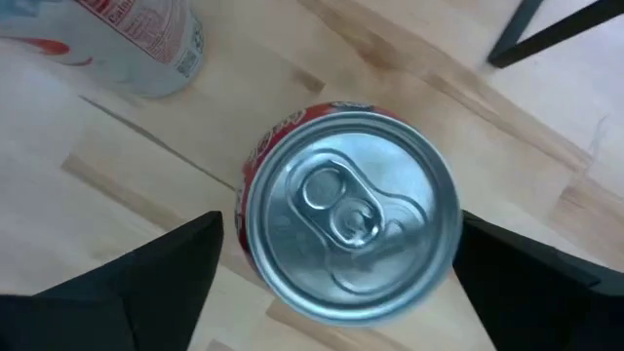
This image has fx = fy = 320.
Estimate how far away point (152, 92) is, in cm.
18.0
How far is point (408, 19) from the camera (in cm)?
20.4
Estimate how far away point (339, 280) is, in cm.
9.5
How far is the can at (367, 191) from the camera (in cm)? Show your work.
Actual size ≈ 6.4 cm
Endpoints: (272, 288), (423, 136)
Size in the image = sqrt((423 - 272)^2 + (288 - 136)^2) = 214 px
Depth = focal length * actual size / size in the image = 320 * 6.4 / 214 = 9.6 cm
